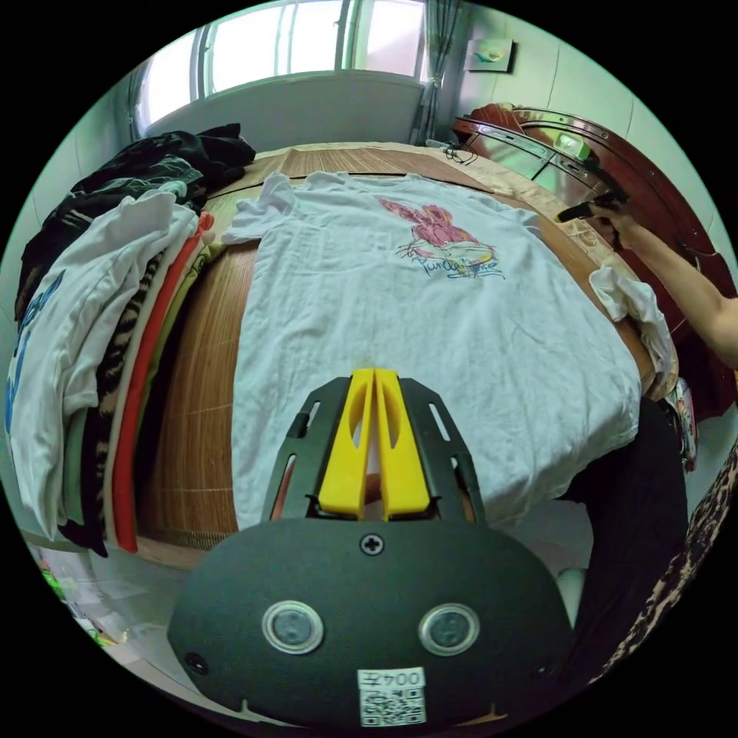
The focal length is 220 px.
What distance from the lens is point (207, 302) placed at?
0.217 meters

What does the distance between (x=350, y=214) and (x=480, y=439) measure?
398mm

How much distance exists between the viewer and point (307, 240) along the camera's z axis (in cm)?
27.1

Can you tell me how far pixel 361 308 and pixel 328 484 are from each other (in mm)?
183

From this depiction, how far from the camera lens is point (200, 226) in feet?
0.671

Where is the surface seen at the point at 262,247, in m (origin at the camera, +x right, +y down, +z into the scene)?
(-0.146, -0.171, 0.240)

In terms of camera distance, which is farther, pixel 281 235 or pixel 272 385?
pixel 281 235

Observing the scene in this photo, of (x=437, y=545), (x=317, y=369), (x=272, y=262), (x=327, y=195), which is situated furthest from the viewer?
(x=327, y=195)

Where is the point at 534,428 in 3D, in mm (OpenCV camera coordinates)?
(152, 49, 164)

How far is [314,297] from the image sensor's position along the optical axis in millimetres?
217

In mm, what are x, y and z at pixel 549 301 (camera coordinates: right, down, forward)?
(274, -114, 254)

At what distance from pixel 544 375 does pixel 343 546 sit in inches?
9.84

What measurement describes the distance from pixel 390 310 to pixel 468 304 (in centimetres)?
9.6

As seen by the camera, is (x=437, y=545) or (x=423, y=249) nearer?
(x=437, y=545)

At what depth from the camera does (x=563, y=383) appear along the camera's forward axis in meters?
0.188

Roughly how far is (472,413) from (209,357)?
0.255m

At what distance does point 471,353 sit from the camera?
0.652ft

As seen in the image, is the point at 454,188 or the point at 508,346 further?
the point at 454,188

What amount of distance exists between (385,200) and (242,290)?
0.353m

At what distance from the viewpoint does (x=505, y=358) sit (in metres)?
0.199

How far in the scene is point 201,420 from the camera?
0.507 feet

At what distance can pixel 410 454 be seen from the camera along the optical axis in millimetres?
76

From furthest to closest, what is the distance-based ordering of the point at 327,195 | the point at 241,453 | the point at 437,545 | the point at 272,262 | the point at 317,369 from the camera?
the point at 327,195, the point at 272,262, the point at 317,369, the point at 241,453, the point at 437,545
